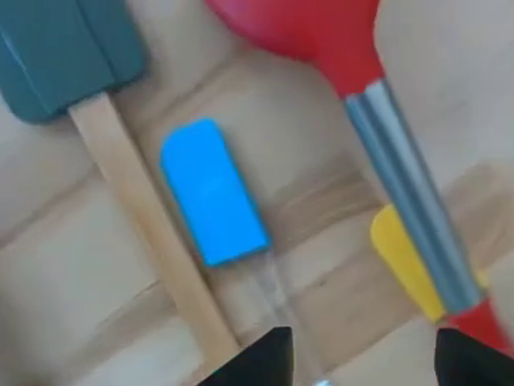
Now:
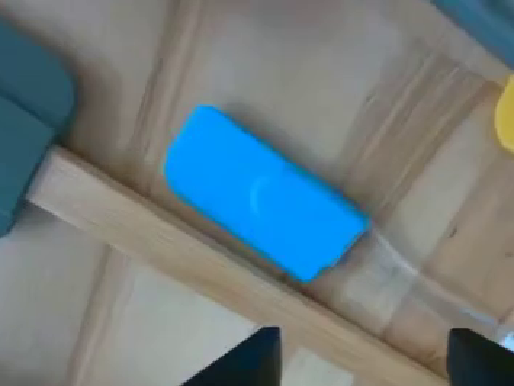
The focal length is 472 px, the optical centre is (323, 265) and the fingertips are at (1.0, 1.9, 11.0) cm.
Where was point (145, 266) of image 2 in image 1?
[112, 191]
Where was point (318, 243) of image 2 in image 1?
[233, 239]
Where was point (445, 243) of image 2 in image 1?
[312, 288]
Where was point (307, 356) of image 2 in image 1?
[182, 325]
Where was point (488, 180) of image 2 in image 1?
[355, 260]
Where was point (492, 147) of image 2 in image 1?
[365, 240]
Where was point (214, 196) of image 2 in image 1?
[184, 175]
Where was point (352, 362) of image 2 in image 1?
[209, 346]
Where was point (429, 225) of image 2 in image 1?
[306, 271]
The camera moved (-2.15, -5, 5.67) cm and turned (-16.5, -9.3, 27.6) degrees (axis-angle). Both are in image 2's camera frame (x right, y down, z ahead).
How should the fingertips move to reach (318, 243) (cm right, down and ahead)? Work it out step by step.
Match in image 1: (233, 239)
Lens distortion: small
With the camera's turn undone = (233, 239) rotated by (16.5, 9.3, -27.6) degrees = (271, 132)
Parallax in y = 132 - 243 = -111 px
Pixels from centre = 132 - 265 = -133 px
Depth = (focal length * move down - pixels from centre * move ahead) / parallax = (472 * (-5) - (-133) * 5.67) / (-111) = (-2360 - (-754.11)) / (-111) = -1605.89 / (-111) = 14.5 cm
Right of the camera = (x - centre x) * depth / focal length = (318 - 323) * 14.5 / 472 = -0.2 cm
Down from the camera = (y - centre y) * depth / focal length = (243 - 265) * 14.5 / 472 = -0.7 cm
From the fingertips = (right, down, depth) - fingertips = (-0.2, -0.7, 14.5) - (1.0, 1.9, 11.0) = (-1.2, -2.6, 3.5) cm
Would the fingertips close on that exact spot? no
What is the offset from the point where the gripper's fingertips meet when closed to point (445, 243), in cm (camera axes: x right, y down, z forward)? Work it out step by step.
Match in image 1: (312, 288)
Lens distortion: small
With the camera's turn undone = (312, 288) rotated by (16.5, 9.3, -27.6) degrees = (366, 138)
Parallax in y = 138 - 243 = -105 px
Pixels from centre = 138 - 265 = -127 px
Depth = (focal length * move down - pixels from centre * move ahead) / parallax = (472 * (-5) - (-127) * 5.67) / (-105) = (-2360 - (-720.09)) / (-105) = -1639.91 / (-105) = 15.6 cm
Right of the camera = (x - centre x) * depth / focal length = (445 - 323) * 15.6 / 472 = 4.0 cm
Down from the camera = (y - centre y) * depth / focal length = (243 - 265) * 15.6 / 472 = -0.7 cm
From the fingertips = (right, down, depth) - fingertips = (4.0, -0.7, 15.6) - (1.0, 1.9, 11.0) = (3.0, -2.6, 4.6) cm
Would the fingertips close on that exact spot? no
